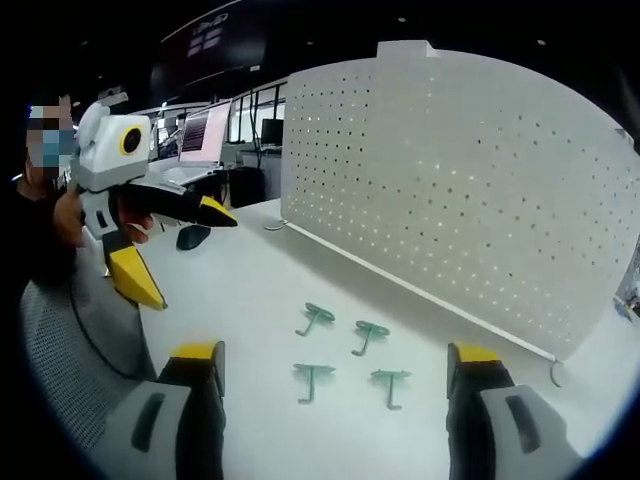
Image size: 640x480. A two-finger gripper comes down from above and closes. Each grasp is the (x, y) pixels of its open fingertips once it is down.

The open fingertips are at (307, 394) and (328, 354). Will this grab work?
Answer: Yes

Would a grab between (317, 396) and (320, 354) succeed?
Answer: Yes

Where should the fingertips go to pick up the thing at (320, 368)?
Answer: [[312, 388], [315, 361]]

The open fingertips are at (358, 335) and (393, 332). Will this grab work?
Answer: No

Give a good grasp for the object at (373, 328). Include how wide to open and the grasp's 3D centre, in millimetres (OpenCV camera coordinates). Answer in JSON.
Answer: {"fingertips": [[365, 346], [376, 321]], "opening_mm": 47, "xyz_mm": [48, 112, 253]}

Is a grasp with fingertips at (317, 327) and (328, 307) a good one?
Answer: Yes

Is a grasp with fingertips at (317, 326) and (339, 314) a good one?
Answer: Yes

